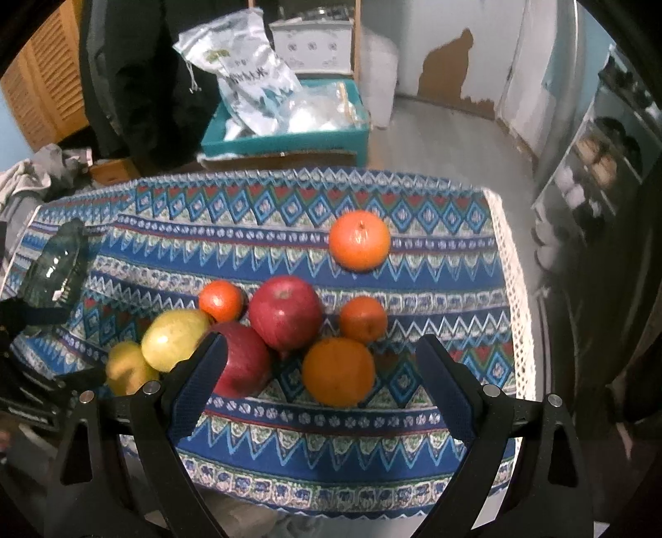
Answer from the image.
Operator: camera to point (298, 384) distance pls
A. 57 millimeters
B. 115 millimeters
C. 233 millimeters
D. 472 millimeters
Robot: C
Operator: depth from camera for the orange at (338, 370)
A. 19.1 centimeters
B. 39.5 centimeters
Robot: A
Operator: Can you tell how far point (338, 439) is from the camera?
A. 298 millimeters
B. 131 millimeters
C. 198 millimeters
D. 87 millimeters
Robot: C
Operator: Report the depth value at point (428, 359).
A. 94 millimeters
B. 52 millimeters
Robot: A
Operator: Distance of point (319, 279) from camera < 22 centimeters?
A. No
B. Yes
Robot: A
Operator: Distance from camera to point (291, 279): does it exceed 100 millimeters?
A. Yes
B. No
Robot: A
